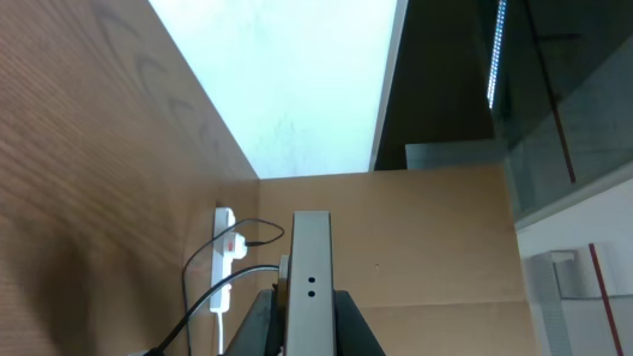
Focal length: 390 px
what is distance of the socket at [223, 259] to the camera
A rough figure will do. 78 cm.
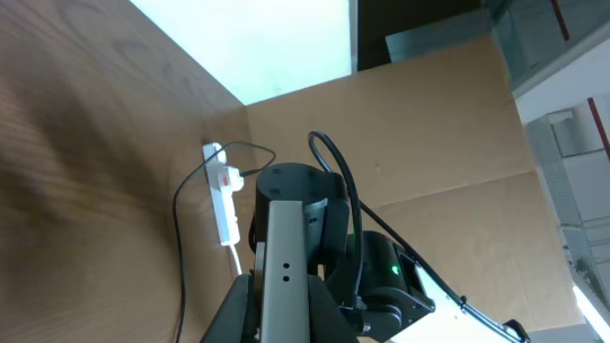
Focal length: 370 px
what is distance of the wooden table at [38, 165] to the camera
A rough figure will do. 33 cm.
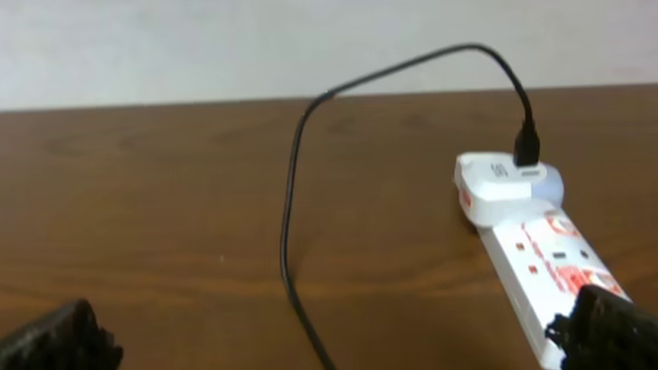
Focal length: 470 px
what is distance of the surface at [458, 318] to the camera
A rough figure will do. 30 cm.
